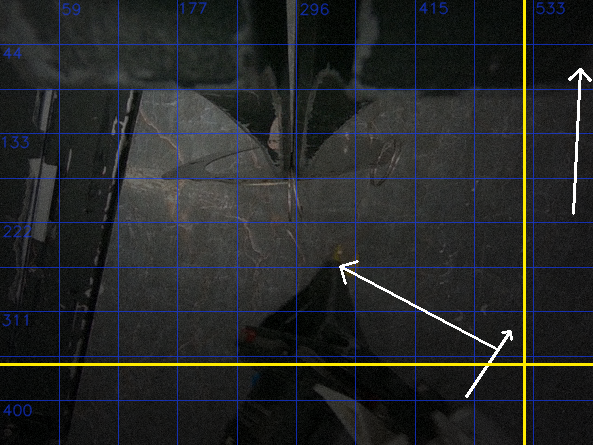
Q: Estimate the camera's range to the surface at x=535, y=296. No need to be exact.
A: It's 0.38 meters away.
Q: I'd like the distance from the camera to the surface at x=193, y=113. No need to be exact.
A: 0.32 meters, roughly.
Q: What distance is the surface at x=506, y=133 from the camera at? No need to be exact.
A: 0.34 meters from the camera.
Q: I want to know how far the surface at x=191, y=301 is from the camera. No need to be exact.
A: The surface at x=191, y=301 sits about 0.37 meters away.
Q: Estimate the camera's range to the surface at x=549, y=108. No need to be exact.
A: About 0.33 meters from the camera.
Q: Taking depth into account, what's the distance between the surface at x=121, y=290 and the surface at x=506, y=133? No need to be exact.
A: The distance is about 0.36 meters.
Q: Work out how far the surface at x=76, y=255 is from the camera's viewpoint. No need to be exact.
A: That's 0.35 meters.
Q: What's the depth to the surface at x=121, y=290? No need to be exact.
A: It's roughly 0.36 meters from the lens.
